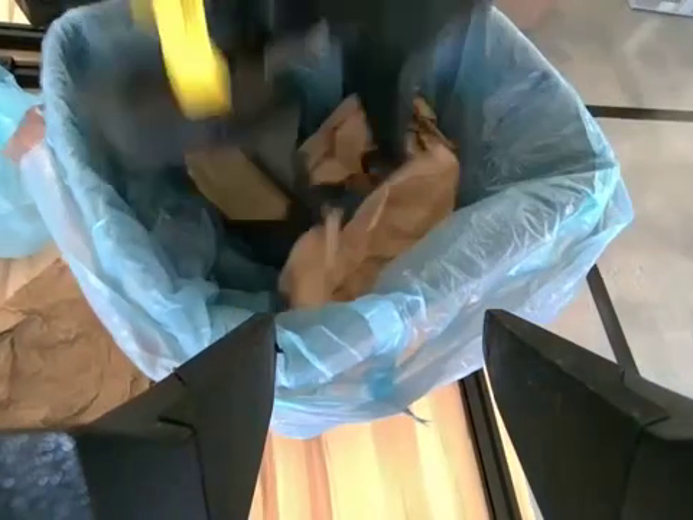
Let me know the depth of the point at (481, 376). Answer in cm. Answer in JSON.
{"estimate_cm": 46.0}
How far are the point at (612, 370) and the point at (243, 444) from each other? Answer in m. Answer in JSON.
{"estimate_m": 0.063}
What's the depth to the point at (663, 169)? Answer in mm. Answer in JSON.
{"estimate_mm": 2044}
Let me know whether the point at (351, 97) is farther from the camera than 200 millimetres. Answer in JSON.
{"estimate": true}
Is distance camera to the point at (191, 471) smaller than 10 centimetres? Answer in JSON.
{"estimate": true}
